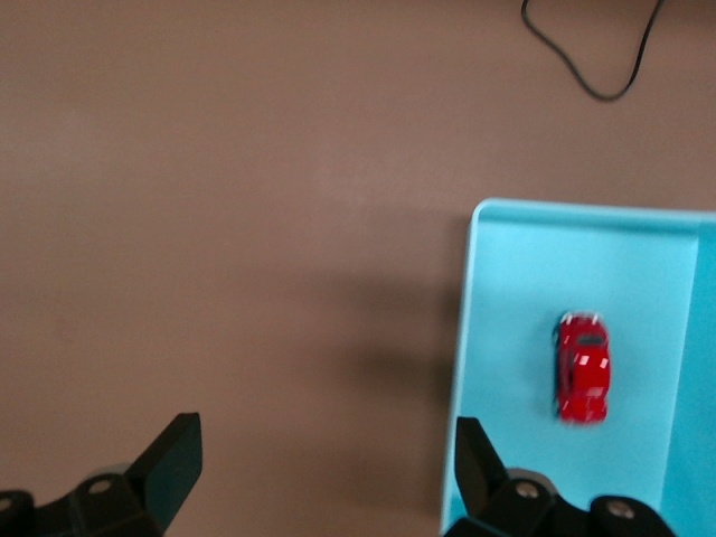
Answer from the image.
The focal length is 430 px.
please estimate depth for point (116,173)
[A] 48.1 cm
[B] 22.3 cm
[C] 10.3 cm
[A] 48.1 cm
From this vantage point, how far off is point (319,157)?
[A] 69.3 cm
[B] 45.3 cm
[B] 45.3 cm
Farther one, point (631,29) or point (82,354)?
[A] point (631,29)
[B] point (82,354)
[B] point (82,354)
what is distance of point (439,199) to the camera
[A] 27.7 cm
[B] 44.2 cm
[B] 44.2 cm
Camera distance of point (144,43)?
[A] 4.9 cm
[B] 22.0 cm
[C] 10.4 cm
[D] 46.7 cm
[D] 46.7 cm
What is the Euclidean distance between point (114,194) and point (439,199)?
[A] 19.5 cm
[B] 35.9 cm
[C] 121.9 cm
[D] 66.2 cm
[B] 35.9 cm
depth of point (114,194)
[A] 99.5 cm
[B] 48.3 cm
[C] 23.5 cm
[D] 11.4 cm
[B] 48.3 cm
